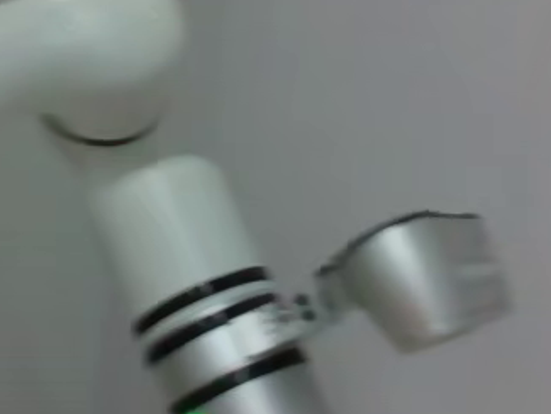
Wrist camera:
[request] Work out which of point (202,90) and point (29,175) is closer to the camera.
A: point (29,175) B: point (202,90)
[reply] B
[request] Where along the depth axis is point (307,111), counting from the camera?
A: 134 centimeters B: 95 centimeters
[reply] B
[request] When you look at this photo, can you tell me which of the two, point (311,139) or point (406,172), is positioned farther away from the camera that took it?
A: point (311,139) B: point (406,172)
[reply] A
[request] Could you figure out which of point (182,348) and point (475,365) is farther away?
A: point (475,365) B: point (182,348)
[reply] A
